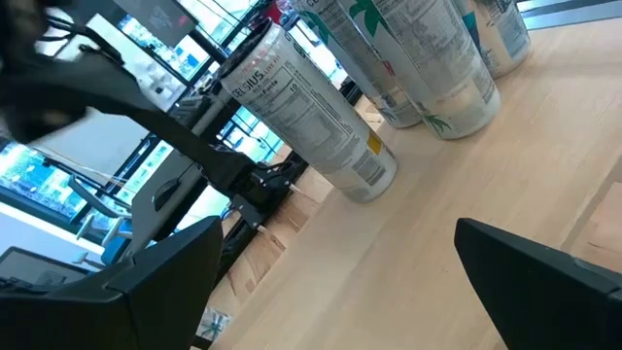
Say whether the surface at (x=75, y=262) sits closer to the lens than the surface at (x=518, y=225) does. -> No
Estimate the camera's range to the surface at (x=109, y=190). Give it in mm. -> 2861 millimeters
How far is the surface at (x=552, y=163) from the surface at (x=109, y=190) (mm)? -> 3372 millimeters
